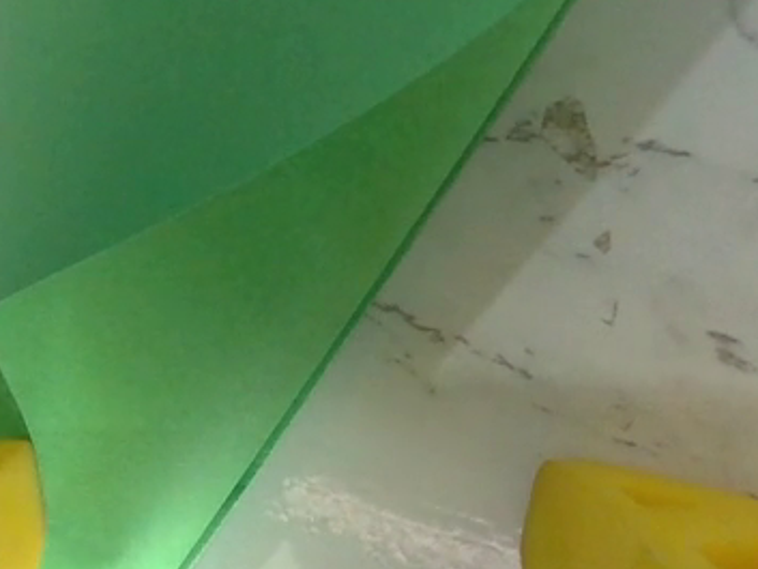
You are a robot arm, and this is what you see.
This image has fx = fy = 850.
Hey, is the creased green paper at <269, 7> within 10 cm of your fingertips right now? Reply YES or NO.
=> YES
